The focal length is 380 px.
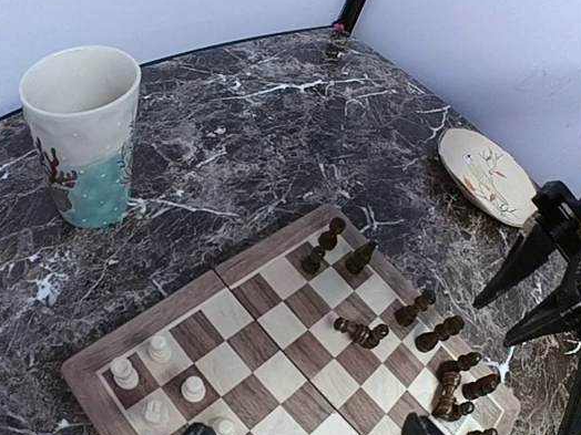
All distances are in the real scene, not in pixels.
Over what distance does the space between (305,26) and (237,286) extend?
0.645 m

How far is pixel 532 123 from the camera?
63.3cm

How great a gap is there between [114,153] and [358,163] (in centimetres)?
30.4

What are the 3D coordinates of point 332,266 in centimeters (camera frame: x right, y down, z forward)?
(3.7, 4.3, 33.4)

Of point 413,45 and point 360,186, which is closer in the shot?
point 360,186

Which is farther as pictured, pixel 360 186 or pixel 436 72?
pixel 436 72

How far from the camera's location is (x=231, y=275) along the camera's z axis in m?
0.300

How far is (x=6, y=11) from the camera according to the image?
296mm

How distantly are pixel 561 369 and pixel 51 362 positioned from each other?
541mm

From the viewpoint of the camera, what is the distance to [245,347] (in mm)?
266

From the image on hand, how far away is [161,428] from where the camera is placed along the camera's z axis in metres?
0.214

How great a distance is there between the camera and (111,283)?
0.291 meters

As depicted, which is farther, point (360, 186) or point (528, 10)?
point (528, 10)

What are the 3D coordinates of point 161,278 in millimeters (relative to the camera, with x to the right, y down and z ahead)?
(-110, 51, 308)

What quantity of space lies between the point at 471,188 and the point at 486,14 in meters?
0.386

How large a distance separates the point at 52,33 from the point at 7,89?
8.8cm

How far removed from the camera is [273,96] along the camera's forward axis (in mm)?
514

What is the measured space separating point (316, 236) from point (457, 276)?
183 mm

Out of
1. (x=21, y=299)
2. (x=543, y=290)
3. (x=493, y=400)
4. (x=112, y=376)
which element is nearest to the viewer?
(x=112, y=376)

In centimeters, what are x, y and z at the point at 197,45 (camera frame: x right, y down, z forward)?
(-15.3, -28.3, 57.3)

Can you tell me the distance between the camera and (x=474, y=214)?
484mm

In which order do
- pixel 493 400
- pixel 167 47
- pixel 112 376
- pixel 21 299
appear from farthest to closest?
pixel 167 47, pixel 493 400, pixel 21 299, pixel 112 376

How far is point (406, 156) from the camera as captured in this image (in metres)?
0.514
